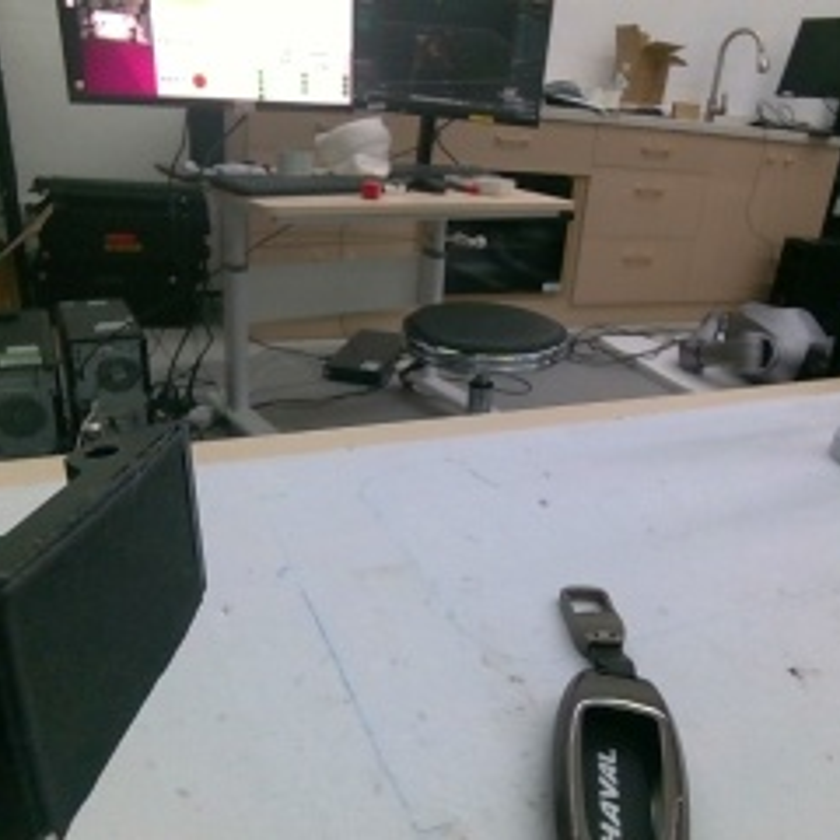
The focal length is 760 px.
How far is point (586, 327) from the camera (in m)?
3.159
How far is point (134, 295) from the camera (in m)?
2.587
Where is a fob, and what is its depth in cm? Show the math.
Position in the image: (621, 761)
Opposite edges: (558, 714), (670, 714)
Apparent span = 670 - 558 = 112 px
Actual span ≈ 3.7 cm
Distance = focal length × actual span / apparent span = 760 × 3.7 / 112 = 25.1 cm
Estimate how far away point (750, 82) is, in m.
3.399
